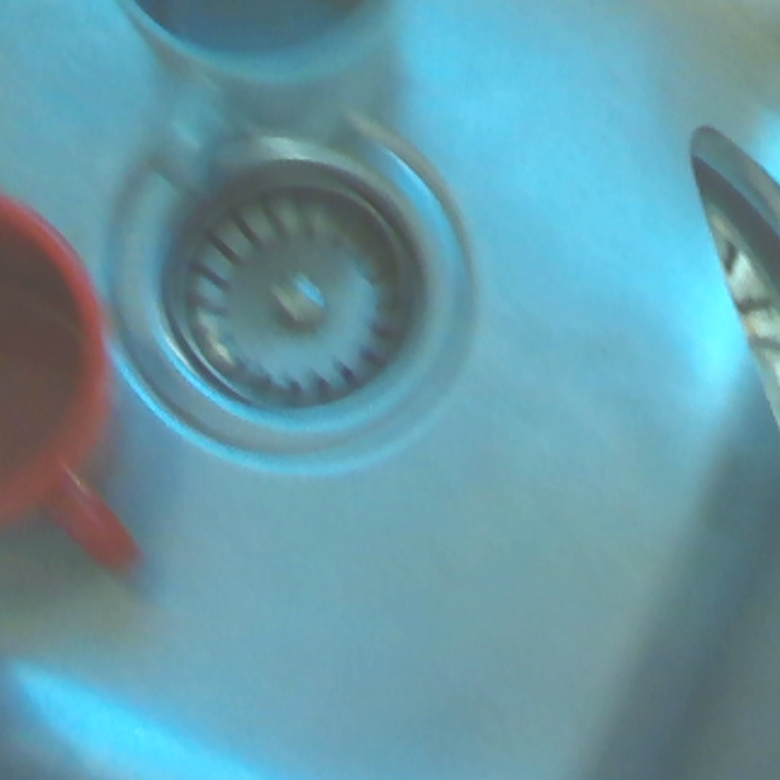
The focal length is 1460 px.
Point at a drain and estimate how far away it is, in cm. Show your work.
Position in the image: (295, 281)
Opposite edges: (196, 363), (389, 223)
Size in the image = sqrt((389 - 196)**2 + (363 - 223)**2) = 238 px
Real size ~ 7.9 cm
Distance = focal length * real size / size in the image = 1460 * 7.9 / 238 = 48.5 cm
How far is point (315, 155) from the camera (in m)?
0.489
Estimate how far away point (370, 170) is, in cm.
49.2
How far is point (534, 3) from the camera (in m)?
0.498
